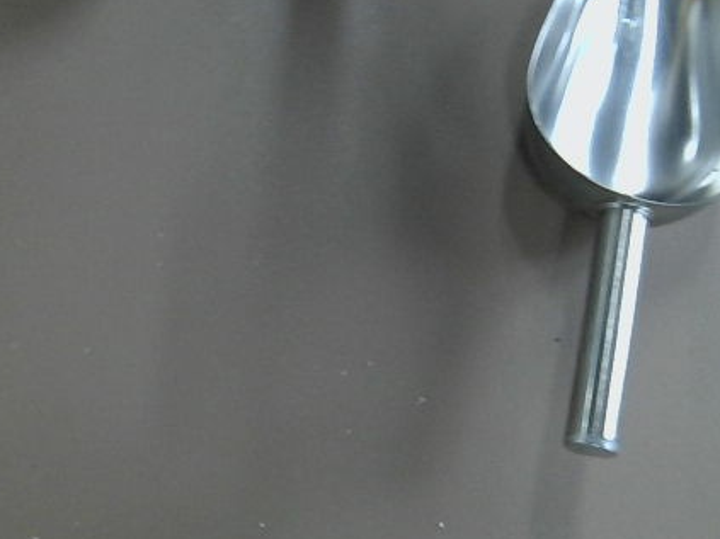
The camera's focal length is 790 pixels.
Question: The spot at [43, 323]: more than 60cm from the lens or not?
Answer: no

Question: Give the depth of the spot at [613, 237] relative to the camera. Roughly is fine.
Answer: It's 29cm away.

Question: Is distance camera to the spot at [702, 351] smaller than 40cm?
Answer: yes

